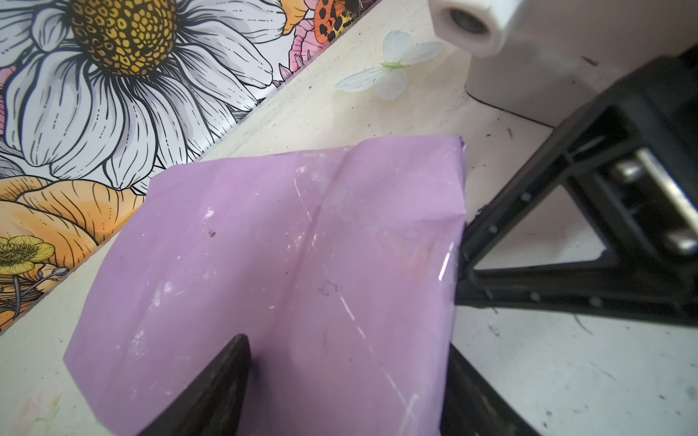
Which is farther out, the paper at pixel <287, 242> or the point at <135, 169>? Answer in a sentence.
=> Ranking the paper at pixel <287, 242> and the point at <135, 169> by depth, the farther comes out as the point at <135, 169>.
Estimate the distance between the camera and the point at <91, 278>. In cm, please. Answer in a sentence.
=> From the viewpoint of this photo, the point at <91, 278> is 27.9 centimetres away.
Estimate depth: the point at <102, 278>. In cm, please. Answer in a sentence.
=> The picture puts the point at <102, 278> at a depth of 14.8 centimetres.
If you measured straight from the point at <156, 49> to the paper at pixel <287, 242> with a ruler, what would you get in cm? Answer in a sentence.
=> As the crow flies, the point at <156, 49> to the paper at pixel <287, 242> is 29.2 centimetres.
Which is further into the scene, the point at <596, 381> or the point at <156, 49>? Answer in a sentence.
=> Ranking the point at <596, 381> and the point at <156, 49> by depth, the farther comes out as the point at <156, 49>.
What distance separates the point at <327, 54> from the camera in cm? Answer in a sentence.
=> The point at <327, 54> appears at a camera distance of 32.8 centimetres.
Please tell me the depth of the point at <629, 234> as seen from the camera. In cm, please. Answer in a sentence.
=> The distance from the camera to the point at <629, 234> is 7.4 centimetres.
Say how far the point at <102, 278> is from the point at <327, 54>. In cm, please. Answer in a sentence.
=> Taking depth into account, the point at <102, 278> and the point at <327, 54> are 32.1 centimetres apart.
